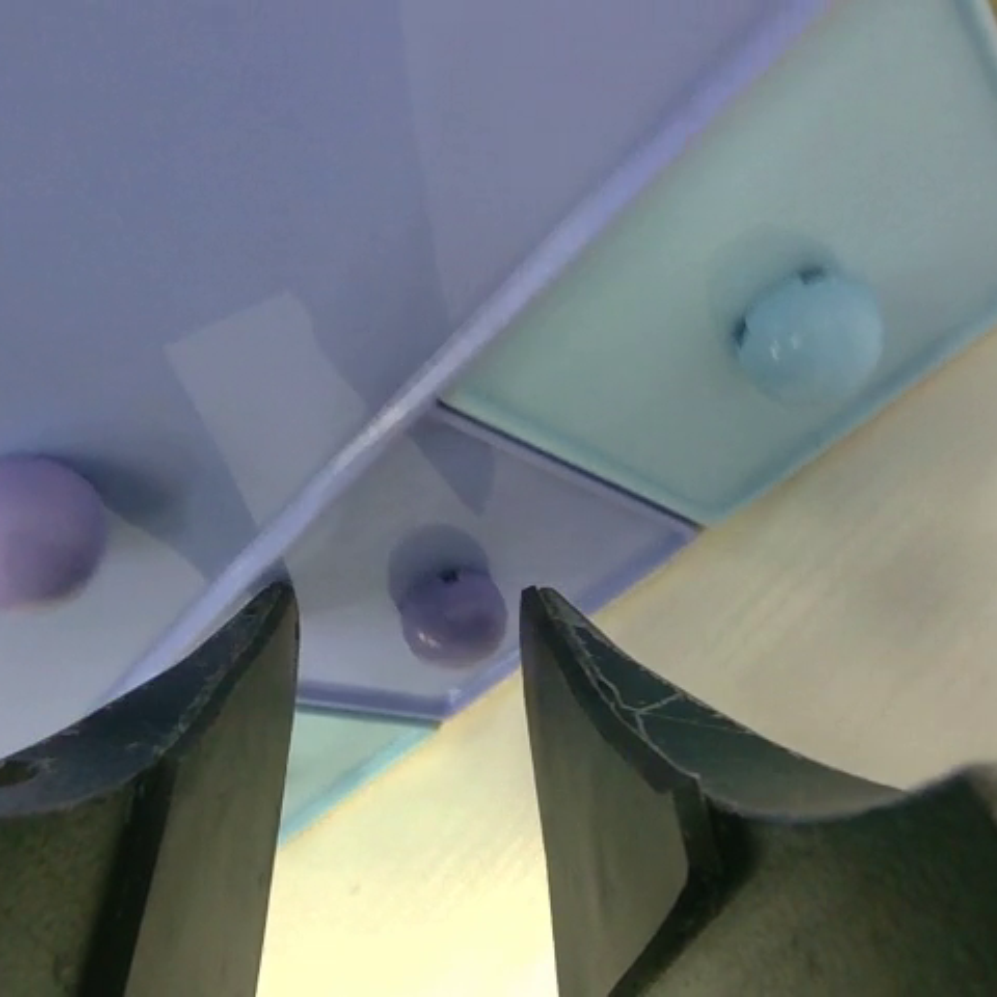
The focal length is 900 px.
- Is the drawer seen at [856, 223] within a radius of 14 cm around the gripper fingertips? Return a boolean.
= True
